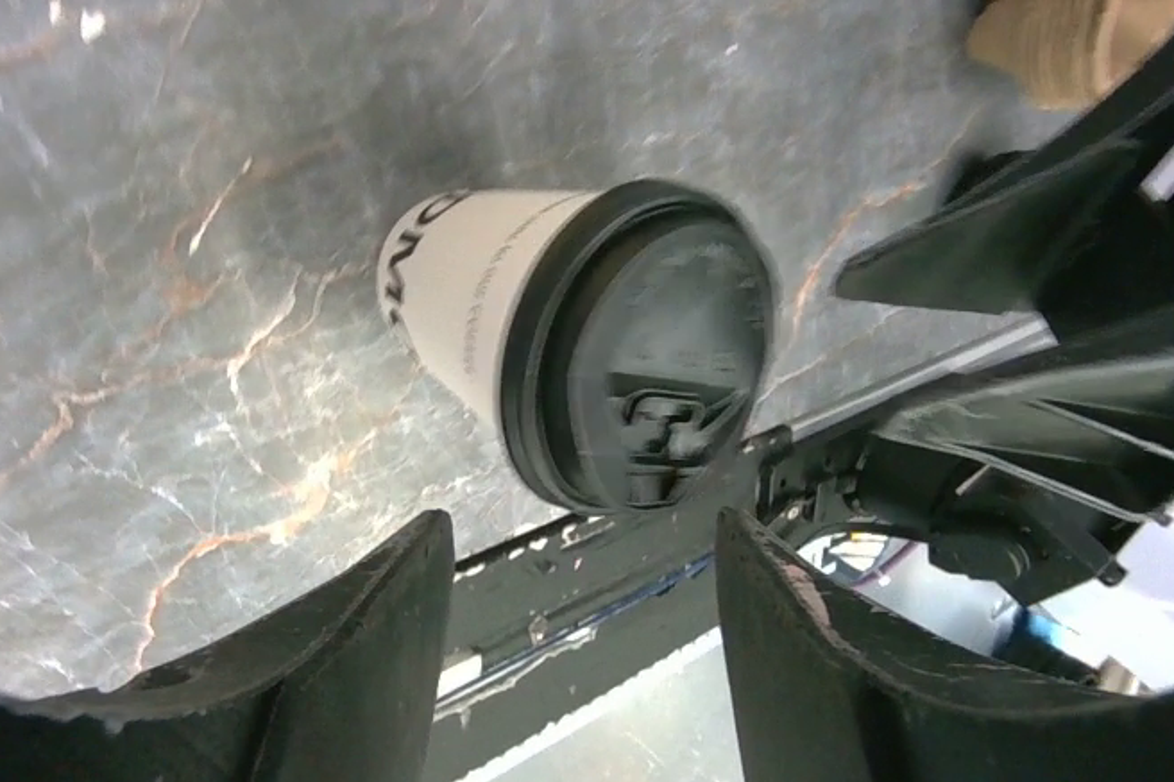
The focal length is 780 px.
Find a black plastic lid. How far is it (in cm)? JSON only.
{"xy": [638, 340], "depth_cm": 18.3}
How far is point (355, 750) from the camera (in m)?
0.086
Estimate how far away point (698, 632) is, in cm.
45.4
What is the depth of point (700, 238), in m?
0.184
